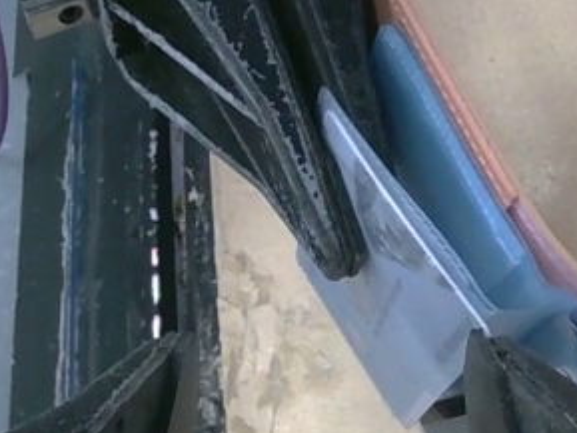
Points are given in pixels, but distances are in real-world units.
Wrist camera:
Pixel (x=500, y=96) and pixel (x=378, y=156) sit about 11 cm from each other.
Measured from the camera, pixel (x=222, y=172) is 37 cm away.
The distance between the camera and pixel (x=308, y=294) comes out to 32 cm.
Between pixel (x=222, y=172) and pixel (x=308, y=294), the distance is 8 cm.
